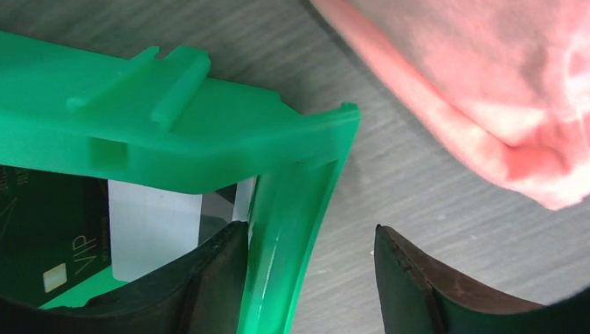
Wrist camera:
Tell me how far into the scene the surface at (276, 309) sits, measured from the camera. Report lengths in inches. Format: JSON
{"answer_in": 6.0}

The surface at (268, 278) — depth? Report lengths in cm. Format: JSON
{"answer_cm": 14.1}

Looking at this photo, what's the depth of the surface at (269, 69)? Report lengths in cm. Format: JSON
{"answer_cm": 14.1}

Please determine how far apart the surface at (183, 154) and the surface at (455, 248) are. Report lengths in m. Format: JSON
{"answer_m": 0.149}

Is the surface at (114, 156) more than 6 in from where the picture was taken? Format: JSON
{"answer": false}

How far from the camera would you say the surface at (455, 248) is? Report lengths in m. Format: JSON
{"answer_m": 0.184}

